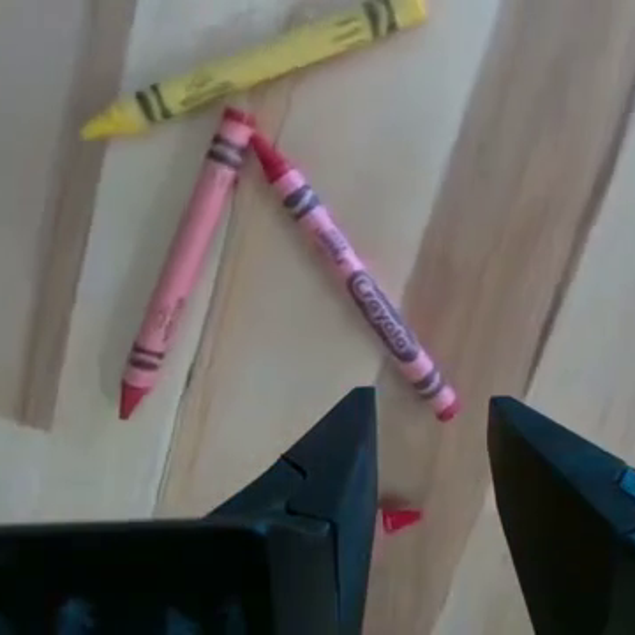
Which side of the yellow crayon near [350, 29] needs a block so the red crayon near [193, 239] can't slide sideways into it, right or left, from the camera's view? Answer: Left
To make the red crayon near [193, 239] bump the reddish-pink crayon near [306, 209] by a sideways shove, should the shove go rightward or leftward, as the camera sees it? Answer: Rightward
